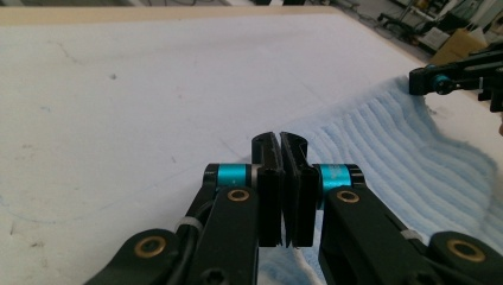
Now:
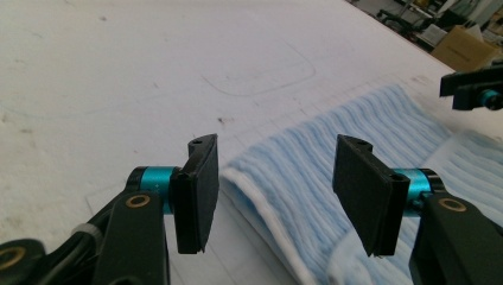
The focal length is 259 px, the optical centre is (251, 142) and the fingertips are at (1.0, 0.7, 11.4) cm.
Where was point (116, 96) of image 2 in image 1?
[133, 181]
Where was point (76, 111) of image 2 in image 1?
[90, 207]
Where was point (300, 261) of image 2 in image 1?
out of view
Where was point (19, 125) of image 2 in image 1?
[29, 237]
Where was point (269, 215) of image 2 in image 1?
out of view
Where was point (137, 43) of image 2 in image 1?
[149, 104]
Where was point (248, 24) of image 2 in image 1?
[260, 62]
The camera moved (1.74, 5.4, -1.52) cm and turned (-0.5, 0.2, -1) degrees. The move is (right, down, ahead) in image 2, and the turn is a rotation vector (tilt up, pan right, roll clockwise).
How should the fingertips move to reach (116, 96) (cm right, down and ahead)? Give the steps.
Match in image 1: (133, 181)
Lens distortion: small
With the camera's turn undone = (133, 181) rotated by (0.5, -0.2, 1) degrees = (131, 177)
Shift in y = 177 - 96 = 81 px
Pixels from centre = 177 - 142 = 35 px
Depth = (focal length · move down - pixels from centre · move ahead) / shift = (259 · 5.4 - 35 · (-1.52)) / 81 = (1398.6 - (-53.2)) / 81 = 1451.8 / 81 = 17.9 cm
Right of the camera = (x - centre x) · depth / focal length = (116 - 251) · 17.9 / 259 = -9.3 cm
Down from the camera = (y - centre y) · depth / focal length = (96 - 142) · 17.9 / 259 = -3.2 cm
From the fingertips = (right, down, depth) - fingertips = (-9.3, -3.2, 17.9) - (1.0, 0.7, 11.4) = (-10.3, -3.9, 6.5) cm
If I closed now, would that point be between the fingertips? no
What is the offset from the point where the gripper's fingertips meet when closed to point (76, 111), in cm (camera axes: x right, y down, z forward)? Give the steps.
Match in image 1: (90, 207)
Lens distortion: small
With the camera's turn undone = (90, 207) rotated by (0.5, -0.2, 1) degrees = (88, 202)
Shift in y = 202 - 111 = 91 px
Pixels from centre = 202 - 142 = 60 px
Depth = (focal length · move down - pixels from centre · move ahead) / shift = (259 · 5.4 - 60 · (-1.52)) / 91 = (1398.6 - (-91.2)) / 91 = 1489.8 / 91 = 16.4 cm
Right of the camera = (x - centre x) · depth / focal length = (76 - 251) · 16.4 / 259 = -11.1 cm
Down from the camera = (y - centre y) · depth / focal length = (111 - 142) · 16.4 / 259 = -2.0 cm
From the fingertips = (right, down, depth) - fingertips = (-11.1, -2.0, 16.4) - (1.0, 0.7, 11.4) = (-12.1, -2.7, 5.0) cm
If I closed now, would that point be between the fingertips? no
